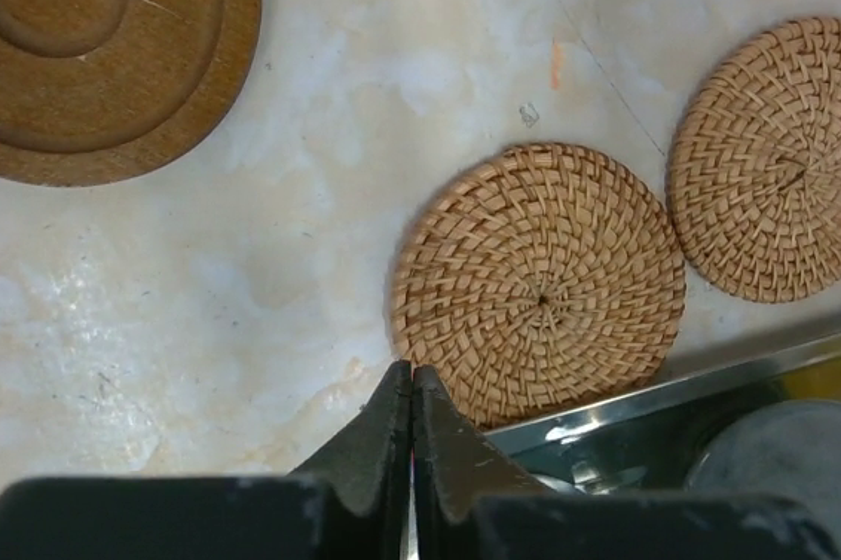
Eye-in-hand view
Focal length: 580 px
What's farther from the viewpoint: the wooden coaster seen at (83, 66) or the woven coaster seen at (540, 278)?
the woven coaster
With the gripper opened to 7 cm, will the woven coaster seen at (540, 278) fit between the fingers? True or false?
false
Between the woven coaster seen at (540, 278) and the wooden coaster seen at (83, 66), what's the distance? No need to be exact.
approximately 15 cm
